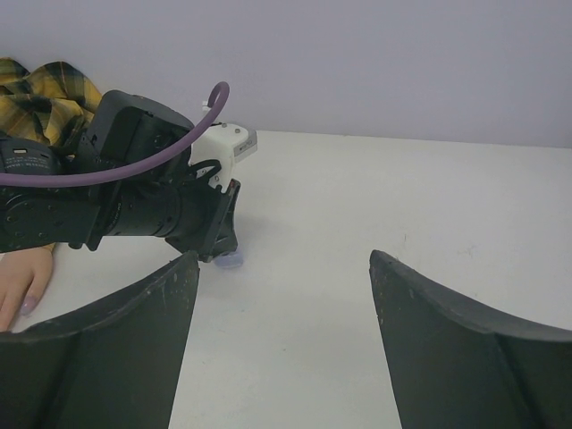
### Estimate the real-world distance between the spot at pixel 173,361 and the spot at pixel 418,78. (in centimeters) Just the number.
60.4

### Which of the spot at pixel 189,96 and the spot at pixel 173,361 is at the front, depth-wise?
spot at pixel 173,361

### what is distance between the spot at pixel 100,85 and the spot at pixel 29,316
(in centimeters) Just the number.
49.4

